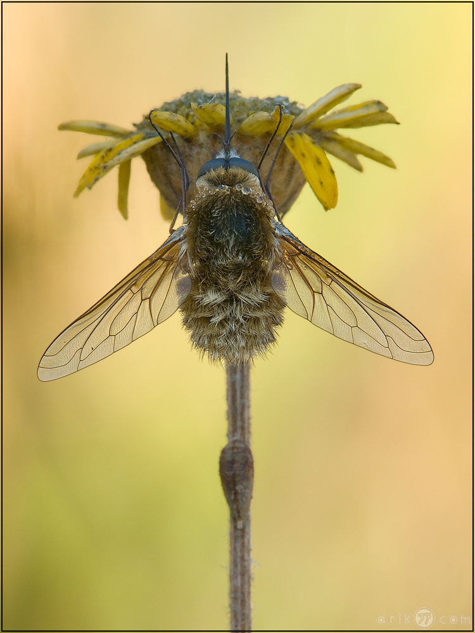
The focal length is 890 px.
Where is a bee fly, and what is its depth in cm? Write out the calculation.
Position in the image: (231, 282)
Opposite edges: (47, 349), (399, 314)
Size in the image = √((399 − 47)² + (349 − 314)²) = 354 px
True size ≈ 1.9 cm
Depth = focal length × true size / size in the image = 890 × 1.9 / 354 = 4.8 cm
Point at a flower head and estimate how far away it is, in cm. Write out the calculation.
Position in the image: (246, 139)
Opposite edges: (79, 154), (396, 121)
Size in the image = √((396 − 79)² + (154 − 121)²) = 319 px
True size ≈ 1.8 cm
Depth = focal length × true size / size in the image = 890 × 1.8 / 319 = 5.0 cm
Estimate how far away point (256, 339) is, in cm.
4.7
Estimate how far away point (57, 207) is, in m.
0.067
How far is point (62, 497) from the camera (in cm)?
6.7
